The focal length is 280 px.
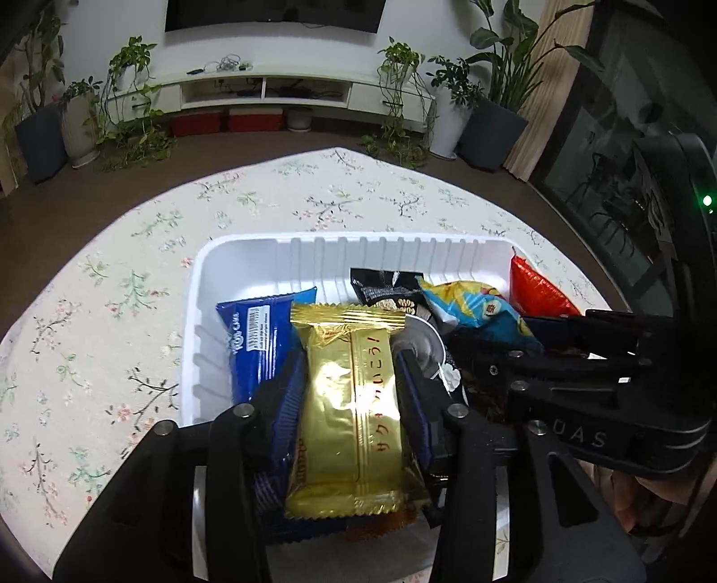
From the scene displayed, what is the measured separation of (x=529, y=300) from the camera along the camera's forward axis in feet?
0.543

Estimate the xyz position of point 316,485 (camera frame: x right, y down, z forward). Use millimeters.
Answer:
(-11, 63, 72)

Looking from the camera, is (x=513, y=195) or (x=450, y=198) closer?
(x=450, y=198)

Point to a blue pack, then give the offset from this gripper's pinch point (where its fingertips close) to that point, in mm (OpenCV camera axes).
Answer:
(256, 341), offset (-42, -11, -12)

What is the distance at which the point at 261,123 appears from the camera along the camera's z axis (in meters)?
1.458

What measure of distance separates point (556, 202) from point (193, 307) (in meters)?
2.709

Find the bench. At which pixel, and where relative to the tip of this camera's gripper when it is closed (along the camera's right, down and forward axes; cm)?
[112, 314], offset (-16.2, -1.8, 0.7)

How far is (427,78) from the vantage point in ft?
4.594

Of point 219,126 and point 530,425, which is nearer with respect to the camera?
point 530,425

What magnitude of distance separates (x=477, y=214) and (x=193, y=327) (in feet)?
1.093

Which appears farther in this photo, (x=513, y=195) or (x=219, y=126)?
(x=513, y=195)

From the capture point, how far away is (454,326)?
0.456ft

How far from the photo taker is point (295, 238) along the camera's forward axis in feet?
0.579

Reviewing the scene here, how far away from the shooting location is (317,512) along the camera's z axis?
0.066 metres

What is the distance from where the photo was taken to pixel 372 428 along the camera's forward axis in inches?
3.33

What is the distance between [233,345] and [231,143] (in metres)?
1.633

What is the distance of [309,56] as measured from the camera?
131.1 cm

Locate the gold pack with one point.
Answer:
[345,413]

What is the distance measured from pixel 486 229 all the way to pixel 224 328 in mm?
298

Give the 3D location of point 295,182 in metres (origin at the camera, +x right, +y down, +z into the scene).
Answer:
(-0.058, -0.115, 0.277)

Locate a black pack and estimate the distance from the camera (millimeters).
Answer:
[386, 287], 157 millimeters
